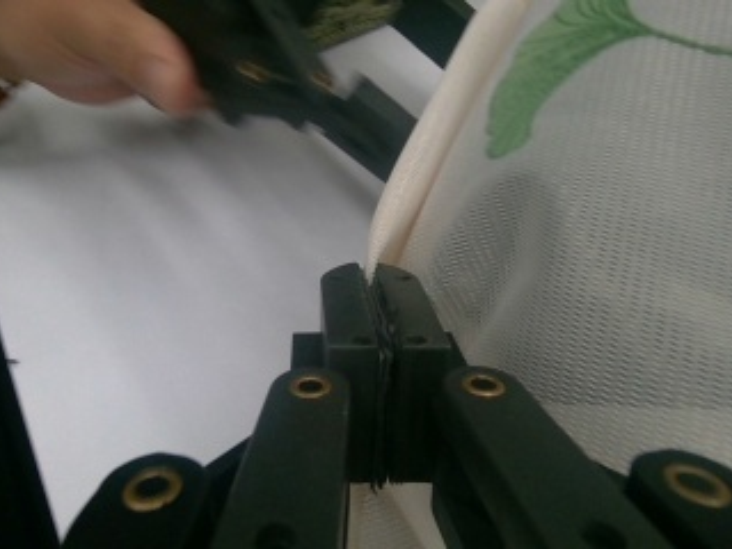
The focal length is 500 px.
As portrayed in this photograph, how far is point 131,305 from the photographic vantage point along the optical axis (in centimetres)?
20.3

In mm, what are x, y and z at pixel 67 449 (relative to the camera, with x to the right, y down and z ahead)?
(-107, 63, 169)

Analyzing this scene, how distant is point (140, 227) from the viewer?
0.737ft

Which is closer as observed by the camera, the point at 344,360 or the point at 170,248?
the point at 344,360

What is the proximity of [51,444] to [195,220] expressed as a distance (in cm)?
11.1

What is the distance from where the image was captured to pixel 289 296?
8.28 inches

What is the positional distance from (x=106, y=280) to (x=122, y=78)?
3.38 inches

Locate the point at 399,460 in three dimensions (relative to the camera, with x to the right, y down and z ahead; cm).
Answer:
(0.5, 3.0, 8.1)

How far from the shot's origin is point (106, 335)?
19.4 centimetres

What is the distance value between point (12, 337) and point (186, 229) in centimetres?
8.4

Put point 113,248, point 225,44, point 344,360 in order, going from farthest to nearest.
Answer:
point 113,248 > point 225,44 > point 344,360

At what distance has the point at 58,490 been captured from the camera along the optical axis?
161 mm

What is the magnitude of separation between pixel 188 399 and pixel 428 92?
0.692 feet

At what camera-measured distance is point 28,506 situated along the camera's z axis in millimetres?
219

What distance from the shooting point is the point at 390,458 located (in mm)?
82

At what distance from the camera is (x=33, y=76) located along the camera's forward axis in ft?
0.612

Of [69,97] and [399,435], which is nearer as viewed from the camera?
[399,435]

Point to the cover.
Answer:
(637, 264)
